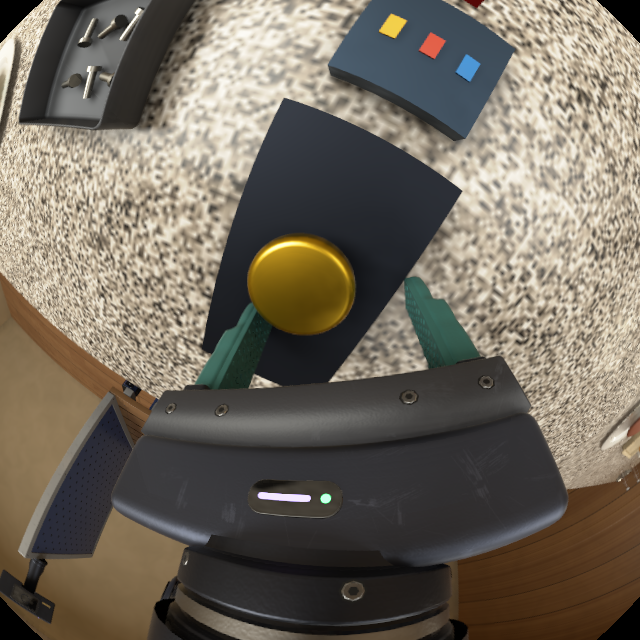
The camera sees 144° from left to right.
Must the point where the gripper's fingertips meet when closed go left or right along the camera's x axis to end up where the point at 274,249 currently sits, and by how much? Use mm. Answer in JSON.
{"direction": "left", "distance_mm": 28}

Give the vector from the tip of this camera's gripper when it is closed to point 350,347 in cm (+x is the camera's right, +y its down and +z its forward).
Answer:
(1.2, 2.8, 1.5)

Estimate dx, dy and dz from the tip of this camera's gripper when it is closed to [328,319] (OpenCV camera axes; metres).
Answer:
(-0.004, 0.010, -0.030)

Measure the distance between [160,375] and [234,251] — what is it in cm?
29.3

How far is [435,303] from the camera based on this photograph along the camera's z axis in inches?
4.29

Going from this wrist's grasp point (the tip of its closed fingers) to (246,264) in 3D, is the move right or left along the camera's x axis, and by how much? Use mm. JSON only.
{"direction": "left", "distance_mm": 51}

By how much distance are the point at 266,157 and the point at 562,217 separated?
9.78 inches

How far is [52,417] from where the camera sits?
184.9 centimetres

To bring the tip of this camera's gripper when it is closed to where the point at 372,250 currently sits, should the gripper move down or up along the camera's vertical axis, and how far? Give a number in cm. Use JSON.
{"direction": "up", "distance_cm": 2.7}

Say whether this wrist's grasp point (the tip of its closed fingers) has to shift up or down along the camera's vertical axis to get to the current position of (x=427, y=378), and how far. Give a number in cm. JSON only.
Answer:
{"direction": "down", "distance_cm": 2.5}

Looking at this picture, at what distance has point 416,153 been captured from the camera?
14.6cm

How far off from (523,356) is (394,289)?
22.3cm

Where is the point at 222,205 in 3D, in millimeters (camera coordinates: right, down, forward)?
(-80, -94, 184)

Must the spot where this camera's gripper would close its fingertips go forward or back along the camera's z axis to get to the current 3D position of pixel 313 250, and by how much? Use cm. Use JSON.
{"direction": "back", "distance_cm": 4.9}

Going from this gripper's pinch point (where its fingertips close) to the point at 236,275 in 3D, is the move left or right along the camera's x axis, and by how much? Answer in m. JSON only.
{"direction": "left", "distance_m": 0.059}

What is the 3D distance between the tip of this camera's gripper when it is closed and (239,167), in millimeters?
129

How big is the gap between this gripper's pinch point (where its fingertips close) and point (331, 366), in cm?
5.0

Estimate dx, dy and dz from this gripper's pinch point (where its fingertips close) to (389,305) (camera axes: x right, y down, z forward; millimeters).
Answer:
(53, -3, 66)

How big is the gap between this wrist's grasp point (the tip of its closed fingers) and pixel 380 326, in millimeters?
93

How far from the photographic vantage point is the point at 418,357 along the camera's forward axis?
246mm
